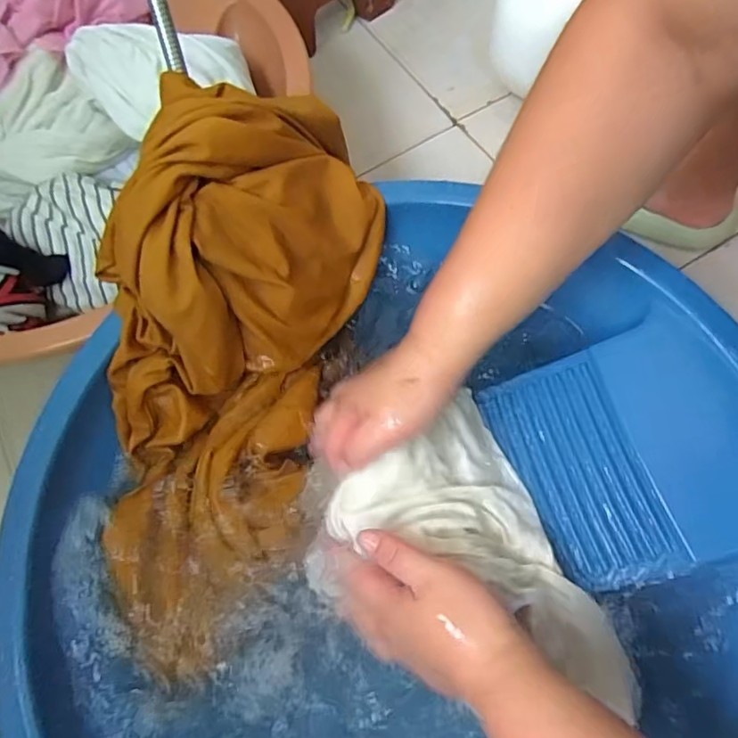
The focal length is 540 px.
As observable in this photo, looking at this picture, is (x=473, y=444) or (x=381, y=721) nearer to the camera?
(x=381, y=721)

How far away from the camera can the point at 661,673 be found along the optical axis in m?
0.335

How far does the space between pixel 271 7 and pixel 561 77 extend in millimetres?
387

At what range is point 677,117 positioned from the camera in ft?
0.865

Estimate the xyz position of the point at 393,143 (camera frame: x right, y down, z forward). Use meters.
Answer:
(0.030, -0.274, 0.654)

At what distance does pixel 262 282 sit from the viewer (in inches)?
14.52

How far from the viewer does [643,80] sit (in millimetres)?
256

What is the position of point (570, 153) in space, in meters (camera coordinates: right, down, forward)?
(0.104, -0.111, 0.279)

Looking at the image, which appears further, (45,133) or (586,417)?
(45,133)

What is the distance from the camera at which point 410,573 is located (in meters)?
0.300

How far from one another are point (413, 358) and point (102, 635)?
0.256 metres

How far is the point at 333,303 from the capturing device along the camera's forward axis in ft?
1.357

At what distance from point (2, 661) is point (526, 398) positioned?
36.8 cm

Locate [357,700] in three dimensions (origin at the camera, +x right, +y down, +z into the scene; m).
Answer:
(-0.007, 0.208, 0.340)

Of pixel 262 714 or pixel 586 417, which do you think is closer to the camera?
pixel 262 714

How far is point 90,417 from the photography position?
1.265 feet

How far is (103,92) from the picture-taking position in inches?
18.34

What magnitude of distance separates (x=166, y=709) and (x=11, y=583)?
12.2cm

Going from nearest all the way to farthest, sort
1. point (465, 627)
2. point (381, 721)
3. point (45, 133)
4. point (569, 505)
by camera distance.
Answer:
1. point (465, 627)
2. point (381, 721)
3. point (569, 505)
4. point (45, 133)

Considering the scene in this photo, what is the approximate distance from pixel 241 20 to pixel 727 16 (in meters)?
0.477

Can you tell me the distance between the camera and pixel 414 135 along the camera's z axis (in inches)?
25.91

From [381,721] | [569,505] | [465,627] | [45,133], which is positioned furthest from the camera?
[45,133]
